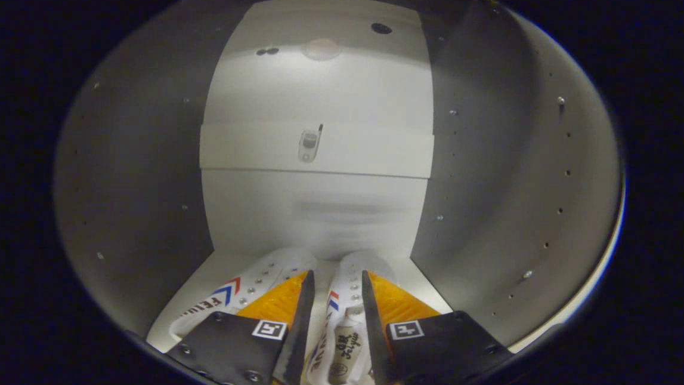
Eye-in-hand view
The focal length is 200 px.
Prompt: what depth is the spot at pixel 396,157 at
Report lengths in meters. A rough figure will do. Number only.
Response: 0.26

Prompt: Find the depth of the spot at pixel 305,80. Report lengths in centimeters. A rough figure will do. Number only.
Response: 22

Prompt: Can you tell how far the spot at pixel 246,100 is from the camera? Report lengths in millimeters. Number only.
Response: 221

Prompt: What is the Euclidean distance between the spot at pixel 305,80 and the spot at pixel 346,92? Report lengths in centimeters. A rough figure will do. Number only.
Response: 6

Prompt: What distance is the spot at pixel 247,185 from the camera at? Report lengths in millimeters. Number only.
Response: 250

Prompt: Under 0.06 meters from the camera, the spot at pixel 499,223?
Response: No

